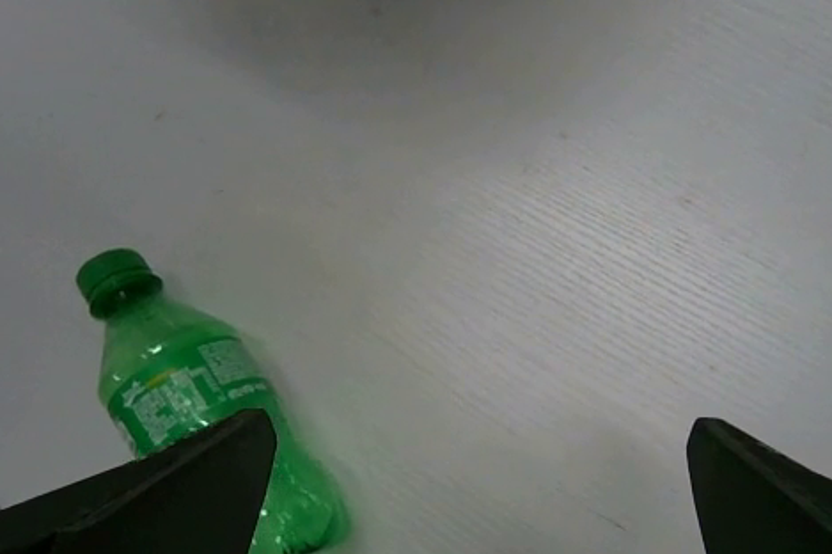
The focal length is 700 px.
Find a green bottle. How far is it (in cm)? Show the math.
Pixel: (178, 368)
Endpoints: (136, 453), (260, 371)
Size in the image = sqrt((260 - 136)^2 + (453 - 371)^2) = 149 px
Physical size ≈ 5.7 cm
Distance = focal length * physical size / size in the image = 700 * 5.7 / 149 = 26.8 cm
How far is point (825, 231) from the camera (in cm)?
31.0
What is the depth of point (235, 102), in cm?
35.2
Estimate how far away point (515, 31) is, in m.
0.34
